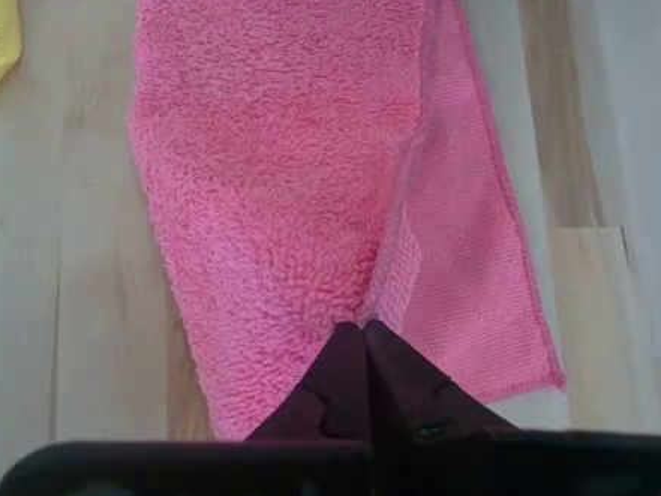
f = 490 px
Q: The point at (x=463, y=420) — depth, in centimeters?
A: 6.4 cm
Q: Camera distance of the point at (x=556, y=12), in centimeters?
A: 25.7 cm
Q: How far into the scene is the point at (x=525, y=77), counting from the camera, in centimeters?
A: 24.7 cm
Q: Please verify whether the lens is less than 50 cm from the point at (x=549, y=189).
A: yes
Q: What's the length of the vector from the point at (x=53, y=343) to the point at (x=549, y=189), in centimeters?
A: 23.2 cm
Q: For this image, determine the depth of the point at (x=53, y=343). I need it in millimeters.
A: 192 mm
